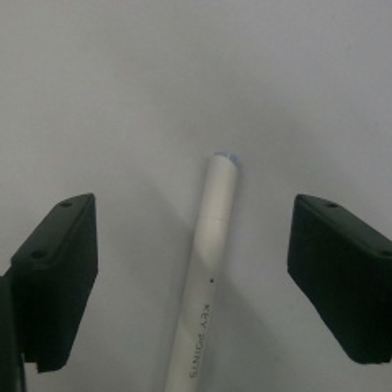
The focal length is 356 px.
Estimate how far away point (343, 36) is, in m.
0.166
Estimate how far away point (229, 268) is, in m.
0.152
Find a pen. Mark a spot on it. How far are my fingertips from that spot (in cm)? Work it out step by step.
Where the fingertips would meet: pixel (182, 216), depth ≈ 11.2 cm
Pen: pixel (199, 301), depth ≈ 14.0 cm
Forward = object depth − fingertip depth = 14.0 − 11.2 = 2.8 cm
Right of the fingertips ≈ 0.9 cm
Down from the fingertips ≈ 3.5 cm
Total distance = √(forward² + right² + down²) = √(2.8² + 0.9² + 3.5²) = 4.6 cm
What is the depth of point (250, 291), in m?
0.151
